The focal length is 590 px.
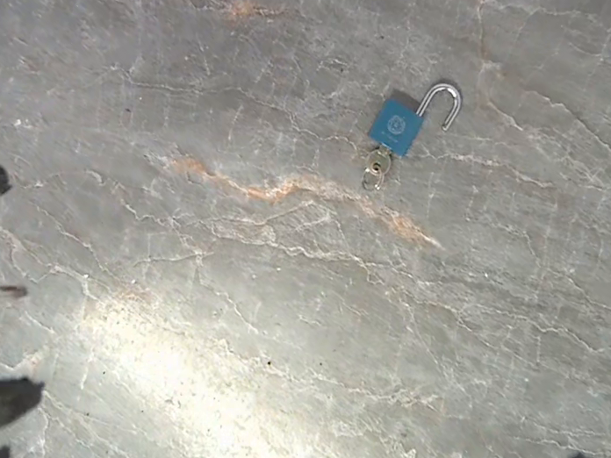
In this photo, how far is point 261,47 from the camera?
1.208ft

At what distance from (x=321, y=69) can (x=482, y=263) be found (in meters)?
0.145

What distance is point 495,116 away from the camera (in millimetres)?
345

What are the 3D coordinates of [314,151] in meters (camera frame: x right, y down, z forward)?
(0.006, -0.047, 0.364)

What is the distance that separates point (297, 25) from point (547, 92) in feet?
0.504

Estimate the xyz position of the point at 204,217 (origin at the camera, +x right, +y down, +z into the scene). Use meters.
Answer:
(-0.064, -0.009, 0.378)

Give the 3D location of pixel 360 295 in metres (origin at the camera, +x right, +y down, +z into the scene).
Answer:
(0.033, 0.035, 0.362)

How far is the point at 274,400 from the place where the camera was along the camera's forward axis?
1.224ft

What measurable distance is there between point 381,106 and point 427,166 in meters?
0.044

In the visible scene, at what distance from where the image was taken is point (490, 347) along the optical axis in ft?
1.149

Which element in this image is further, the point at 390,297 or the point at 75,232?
the point at 75,232

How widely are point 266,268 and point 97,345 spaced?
0.405ft

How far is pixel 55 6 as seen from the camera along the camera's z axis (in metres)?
0.393

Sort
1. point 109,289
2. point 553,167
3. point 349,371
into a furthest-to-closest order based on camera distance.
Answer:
point 109,289
point 349,371
point 553,167

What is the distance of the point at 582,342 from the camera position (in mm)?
342

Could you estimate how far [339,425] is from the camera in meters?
0.367

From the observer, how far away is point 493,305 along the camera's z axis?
349 mm

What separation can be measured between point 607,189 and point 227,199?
0.221 m

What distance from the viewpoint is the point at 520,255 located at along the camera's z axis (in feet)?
1.134

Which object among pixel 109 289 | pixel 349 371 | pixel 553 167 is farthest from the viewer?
pixel 109 289

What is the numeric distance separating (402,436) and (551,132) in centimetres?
18.6

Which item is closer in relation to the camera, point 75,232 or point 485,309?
point 485,309

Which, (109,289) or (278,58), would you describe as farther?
(109,289)
